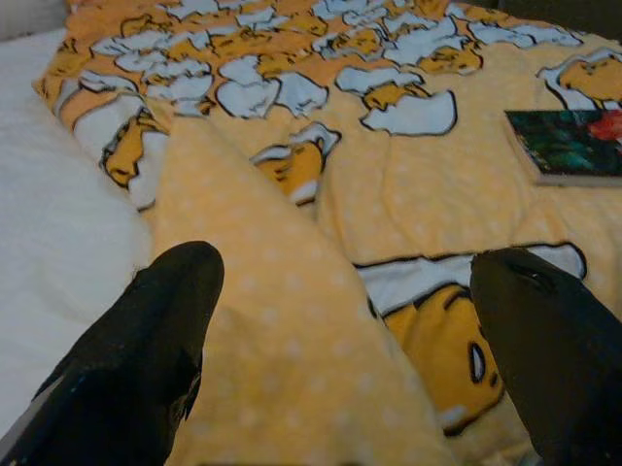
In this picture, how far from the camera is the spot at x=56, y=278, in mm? 354 mm
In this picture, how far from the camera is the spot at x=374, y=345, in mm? 260 mm
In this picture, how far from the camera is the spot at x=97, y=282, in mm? 347 mm
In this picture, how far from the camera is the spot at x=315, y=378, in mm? 254 mm
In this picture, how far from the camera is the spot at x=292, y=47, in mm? 783 mm
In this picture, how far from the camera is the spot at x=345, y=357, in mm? 255 mm
